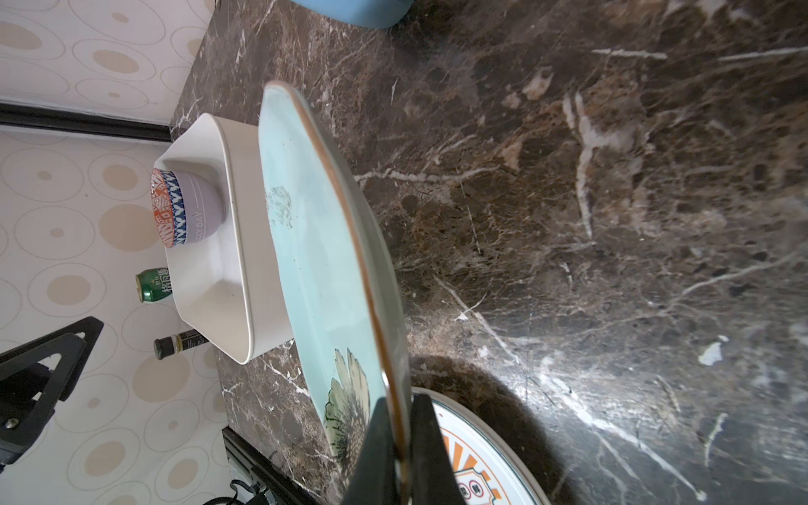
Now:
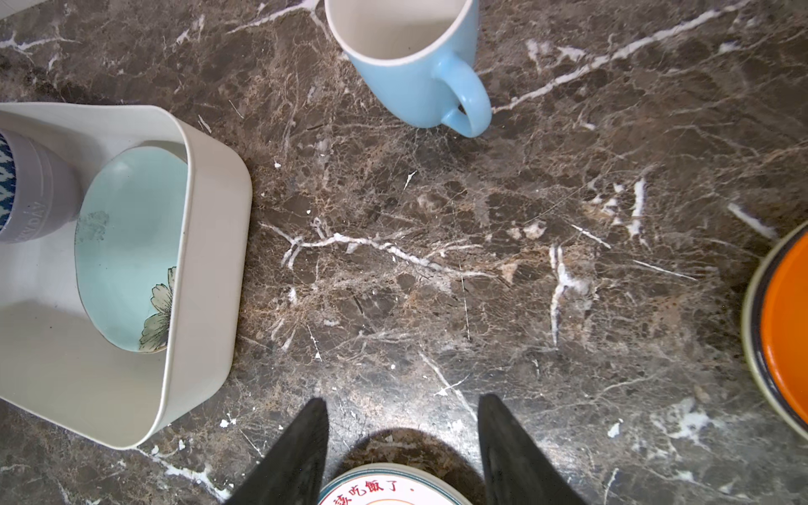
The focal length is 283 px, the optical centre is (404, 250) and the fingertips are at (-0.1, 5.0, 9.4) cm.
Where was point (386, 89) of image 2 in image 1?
out of view
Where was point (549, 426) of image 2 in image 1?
[597, 351]
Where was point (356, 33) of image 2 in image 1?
out of view
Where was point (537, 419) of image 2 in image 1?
[579, 342]
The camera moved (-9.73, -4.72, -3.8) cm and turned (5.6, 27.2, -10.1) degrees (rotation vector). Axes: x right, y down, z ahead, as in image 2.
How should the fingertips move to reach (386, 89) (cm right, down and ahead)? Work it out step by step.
In image 1: out of view, so can't triangulate
Estimated depth ≈ 16.9 cm
Right of the camera ≈ -1.0 cm
Down from the camera ≈ -9.0 cm
From the fingertips = (right, down, depth) − fingertips = (-1.0, -9.0, 16.9) − (-0.1, 5.0, 9.4) = (-0.9, -14.0, 7.5) cm
Would the fingertips close on that exact spot? no
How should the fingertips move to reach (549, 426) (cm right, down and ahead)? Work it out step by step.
In image 1: (597, 351)
Lens distortion: small
Corrected for the turn = (597, 351) rotated by (-5.6, -27.2, 10.1) degrees = (424, 382)
Parallax in x = 424 − 549 = -125 px
Pixels from centre = 424 − 404 = 20 px
Depth = (focal length × move right − pixels from centre × move ahead) ÷ parallax = (283 × (-9.73) − 20 × (-3.8)) ÷ (-125) = (-2753.59 − (-76)) ÷ (-125) = -2677.59 ÷ (-125) = 21.4 cm
Right of the camera ≈ 11.0 cm
Down from the camera ≈ 12.5 cm
From the fingertips = (right, down, depth) − fingertips = (11.0, 12.5, 21.4) − (-0.1, 5.0, 9.4) = (11.1, 7.5, 12.0) cm
Would the fingertips close on that exact spot? no
